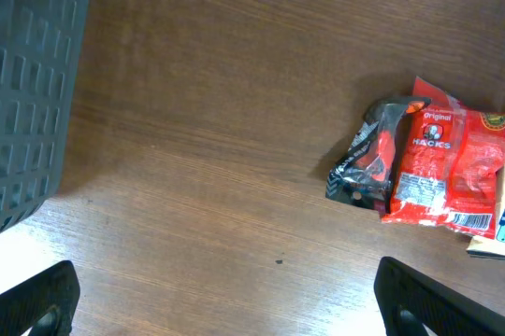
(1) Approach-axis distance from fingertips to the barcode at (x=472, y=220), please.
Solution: In the pointing direction, the distance still to close between the jaws and the barcode at (x=472, y=220) is 19.4 centimetres.
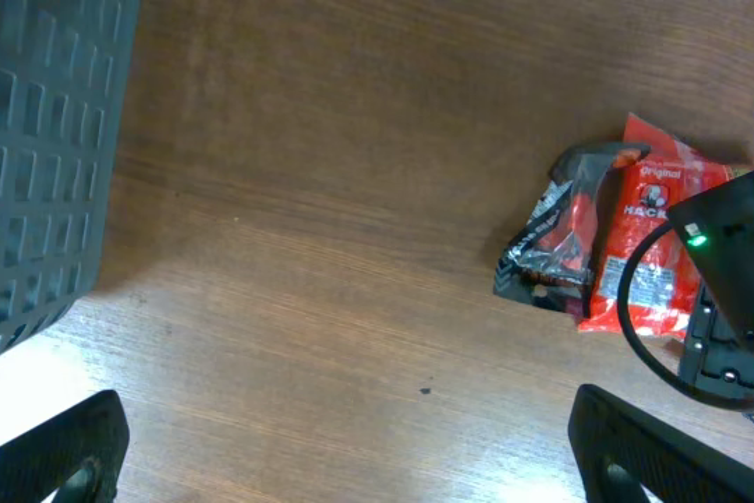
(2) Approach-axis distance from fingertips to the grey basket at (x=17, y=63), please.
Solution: In the pointing direction, the distance still to close between the jaws and the grey basket at (x=17, y=63) is 17.1 centimetres.
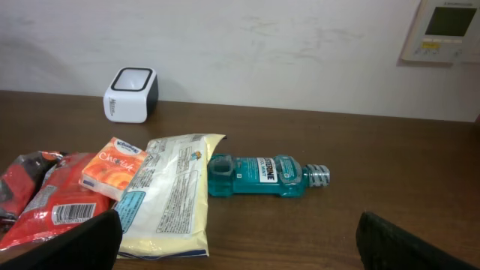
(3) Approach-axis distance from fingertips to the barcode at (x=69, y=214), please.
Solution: In the pointing direction, the distance still to close between the jaws and the barcode at (x=69, y=214) is 13.0 centimetres.
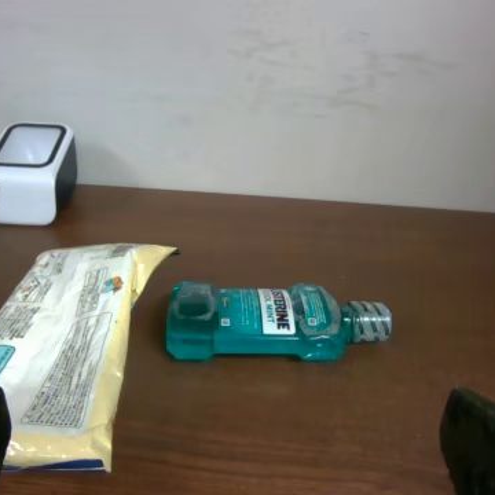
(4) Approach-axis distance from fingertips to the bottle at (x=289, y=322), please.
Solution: In the pointing direction, the distance still to close between the jaws and the bottle at (x=289, y=322) is 20.8 centimetres.
